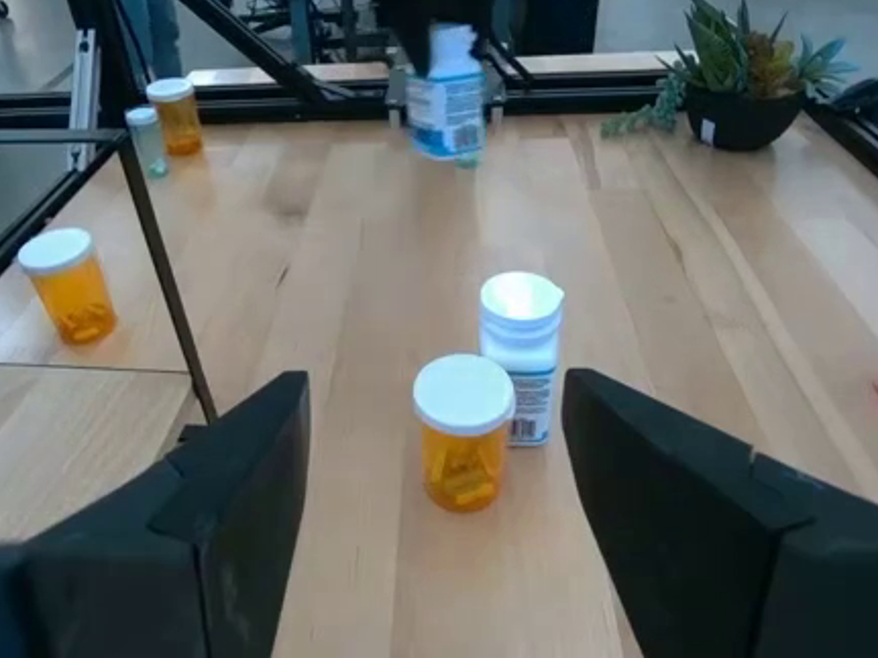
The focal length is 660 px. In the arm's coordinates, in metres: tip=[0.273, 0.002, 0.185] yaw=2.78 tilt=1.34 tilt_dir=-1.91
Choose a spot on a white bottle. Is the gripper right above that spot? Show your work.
White bottle: at (522, 355)
Going straight down, the gripper lands: below the image
Gap right in the image ≈ 0.043 m
Gap up in the image ≈ 0.165 m
Image right, in the arm's axes = (cos(yaw), sin(yaw)) = (cos(2.78), sin(2.78)) = (-0.935, 0.354)
Image up, in the arm's axes = (-sin(yaw), cos(yaw)) = (-0.354, -0.935)
Move = gap right × image right + gap up × image up = 0.043 × (-0.935, 0.354) + 0.165 × (-0.354, -0.935) = (-0.099, -0.139) m
New position = tip + move = (0.273, 0.002) + (-0.099, -0.139) = (0.174, -0.137) m
Distance to move = √((-0.099)² + (-0.139)²) = 0.171 m
Lined up (within 0.02 m)? 0.171 ≥ 0.02, so no
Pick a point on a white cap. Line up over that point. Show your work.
White cap: at (465, 390)
Going straight down, the gripper lands: below the image
Gap right in the image ≈ 0.014 m
Gap up in the image ≈ 0.140 m
Image right, in the arm's axes = (cos(yaw), sin(yaw)) = (cos(2.78), sin(2.78)) = (-0.935, 0.354)
Image up, in the arm's axes = (-sin(yaw), cos(yaw)) = (-0.354, -0.935)
Move = gap right × image right + gap up × image up = 0.014 × (-0.935, 0.354) + 0.140 × (-0.354, -0.935) = (-0.063, -0.126) m
New position = tip + move = (0.273, 0.002) + (-0.063, -0.126) = (0.210, -0.124) m
Distance to move = √((-0.063)² + (-0.126)²) = 0.141 m
Lined up before the move (within 0.02 m)? 0.141 ≥ 0.02, so no
